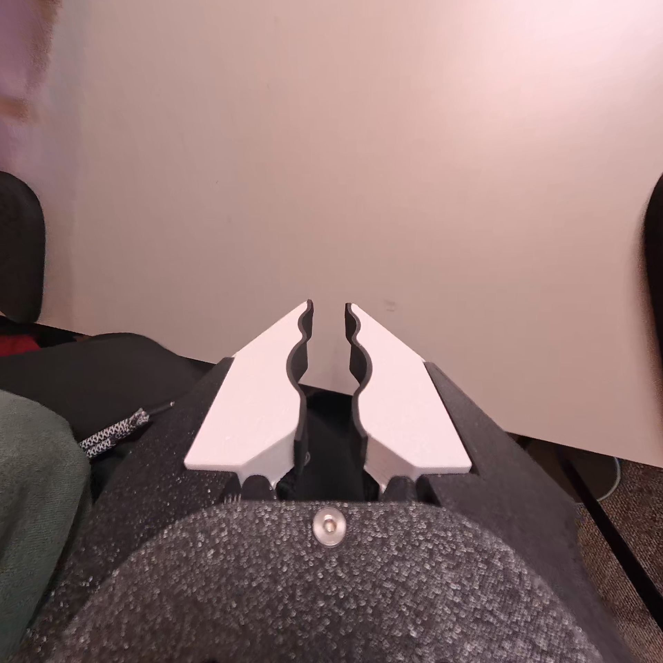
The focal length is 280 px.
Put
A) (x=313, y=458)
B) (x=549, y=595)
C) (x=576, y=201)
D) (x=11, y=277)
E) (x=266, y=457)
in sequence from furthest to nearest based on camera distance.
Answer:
1. (x=11, y=277)
2. (x=313, y=458)
3. (x=576, y=201)
4. (x=266, y=457)
5. (x=549, y=595)

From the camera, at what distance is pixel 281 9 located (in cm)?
18.6

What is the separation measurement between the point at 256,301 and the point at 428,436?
195 millimetres

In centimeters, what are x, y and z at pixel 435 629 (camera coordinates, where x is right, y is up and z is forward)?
(1.5, -4.2, 3.9)

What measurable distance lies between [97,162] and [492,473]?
40.8cm

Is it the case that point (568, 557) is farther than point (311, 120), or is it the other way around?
point (311, 120)

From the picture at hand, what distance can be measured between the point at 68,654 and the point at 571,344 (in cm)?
21.0

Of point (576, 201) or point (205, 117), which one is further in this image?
point (205, 117)

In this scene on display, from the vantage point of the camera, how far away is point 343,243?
198 millimetres

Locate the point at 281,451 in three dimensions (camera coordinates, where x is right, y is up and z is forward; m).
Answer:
(-0.012, -0.029, 0.068)

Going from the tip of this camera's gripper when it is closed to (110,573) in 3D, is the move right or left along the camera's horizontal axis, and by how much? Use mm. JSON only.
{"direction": "left", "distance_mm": 37}

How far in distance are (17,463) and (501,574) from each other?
0.665 feet

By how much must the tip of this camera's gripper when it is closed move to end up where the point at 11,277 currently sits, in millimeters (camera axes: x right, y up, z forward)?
(-410, 55, 204)

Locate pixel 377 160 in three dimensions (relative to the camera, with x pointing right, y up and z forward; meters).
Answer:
(0.030, 0.110, 0.179)

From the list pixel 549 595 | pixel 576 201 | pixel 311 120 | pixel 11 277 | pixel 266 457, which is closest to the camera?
pixel 549 595

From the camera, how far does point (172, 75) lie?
0.230 meters

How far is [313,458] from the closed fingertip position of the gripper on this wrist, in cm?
13.7

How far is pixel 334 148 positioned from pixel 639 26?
15.2cm

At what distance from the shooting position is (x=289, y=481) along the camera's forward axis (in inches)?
8.57

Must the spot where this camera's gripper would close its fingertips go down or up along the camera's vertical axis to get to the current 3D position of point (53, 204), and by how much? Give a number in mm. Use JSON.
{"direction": "up", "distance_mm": 134}

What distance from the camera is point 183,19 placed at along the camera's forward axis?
216 mm

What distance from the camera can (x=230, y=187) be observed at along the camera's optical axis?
0.745 ft

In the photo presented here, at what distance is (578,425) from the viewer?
0.527ft

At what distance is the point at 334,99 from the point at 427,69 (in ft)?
0.191

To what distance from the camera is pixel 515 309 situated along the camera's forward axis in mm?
163

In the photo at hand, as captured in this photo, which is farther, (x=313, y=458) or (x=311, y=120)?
(x=313, y=458)

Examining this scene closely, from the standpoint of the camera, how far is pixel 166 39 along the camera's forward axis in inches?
8.91
